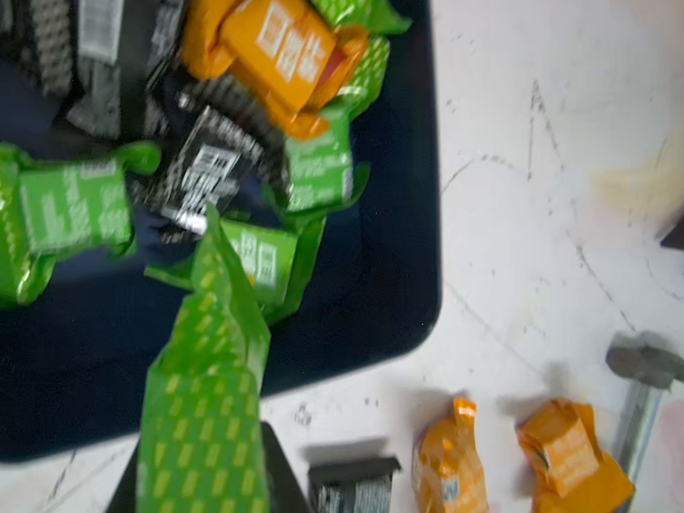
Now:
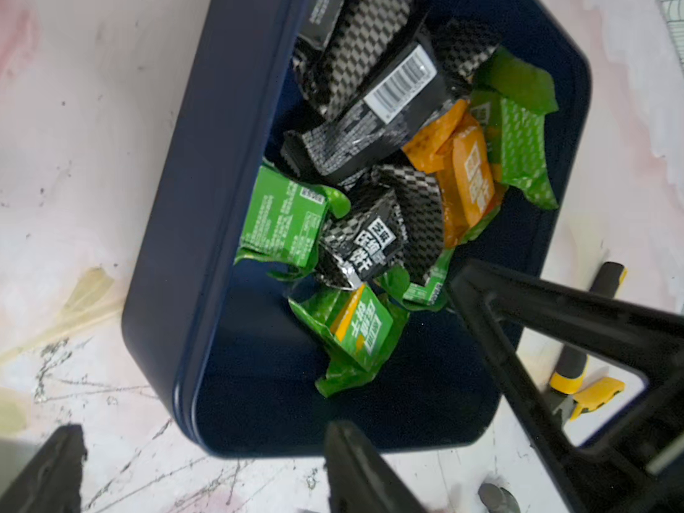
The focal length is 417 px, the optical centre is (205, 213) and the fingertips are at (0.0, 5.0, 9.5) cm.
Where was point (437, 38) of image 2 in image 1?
out of view
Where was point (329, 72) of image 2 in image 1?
[36, 46]
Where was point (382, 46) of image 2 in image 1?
out of view
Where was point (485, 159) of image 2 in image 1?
[304, 10]
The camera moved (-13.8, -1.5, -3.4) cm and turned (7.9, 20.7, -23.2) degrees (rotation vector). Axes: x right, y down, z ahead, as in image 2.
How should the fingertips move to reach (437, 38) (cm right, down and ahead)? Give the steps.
In image 1: out of view, so can't triangulate
Depth by eye ≈ 19.6 cm
Right of the camera ≈ 11.0 cm
Down from the camera ≈ -7.7 cm
From the fingertips = (right, down, depth) − fingertips = (11.0, -7.7, 19.6) − (0.0, 5.0, 9.5) = (11.0, -12.7, 10.1) cm
If I closed now, would that point be between the fingertips? no
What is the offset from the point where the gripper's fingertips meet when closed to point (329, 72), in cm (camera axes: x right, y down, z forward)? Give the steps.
In image 1: (36, 46)
Lens distortion: small
With the camera's turn undone = (36, 46) rotated by (-7.9, -20.7, 23.2) degrees = (-66, -10)
Parallax in x = -66 − 329 = -395 px
Pixels from centre = -66 − 205 = -271 px
Depth = (focal length × move right − pixels from centre × move ahead) ÷ parallax = (417 × (-13.8) − (-271) × (-3.4)) ÷ (-395) = (-5754.6 − 921.4) ÷ (-395) = -6676 ÷ (-395) = 16.9 cm
Right of the camera ≈ 5.0 cm
Down from the camera ≈ -5.3 cm
From the fingertips = (right, down, depth) − fingertips = (5.0, -5.3, 16.9) − (0.0, 5.0, 9.5) = (5.0, -10.3, 7.4) cm
If I closed now, would that point be between the fingertips? no
